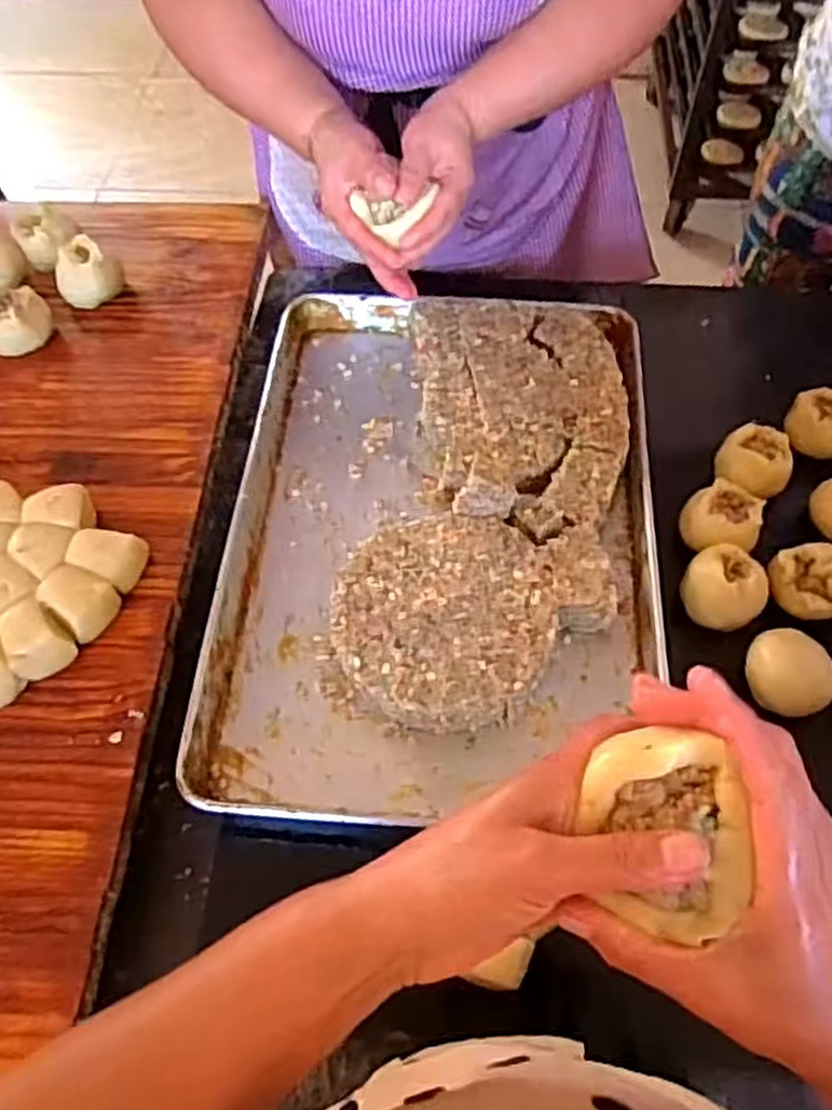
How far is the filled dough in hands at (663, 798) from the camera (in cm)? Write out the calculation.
Edges: (663, 725), (663, 942)
Physical size ≈ 8.1 cm
Apparent size = 942 − 725 = 217 px
Focal length ≈ 810 px
Distance = focal length × physical size / apparent size = 810 × 8.1 / 217 = 30.2 cm
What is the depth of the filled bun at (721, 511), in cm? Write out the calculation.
Edges: (679, 516), (763, 516)
Physical size ≈ 8.2 cm
Apparent size = 763 − 679 = 84 px
Distance = focal length × physical size / apparent size = 810 × 8.2 / 84 = 79.1 cm
